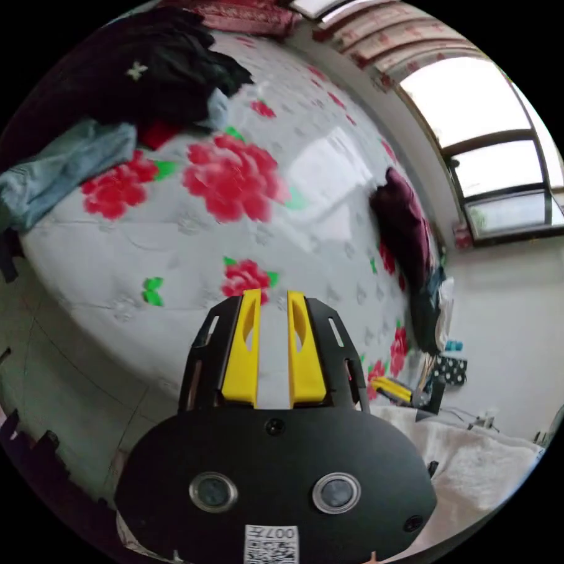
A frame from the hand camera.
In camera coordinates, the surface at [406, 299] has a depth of 75 centimeters.
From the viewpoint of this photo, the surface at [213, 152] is 30 centimeters away.
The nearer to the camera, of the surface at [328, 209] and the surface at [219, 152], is the surface at [219, 152].
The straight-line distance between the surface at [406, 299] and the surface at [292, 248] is 73 centimeters.
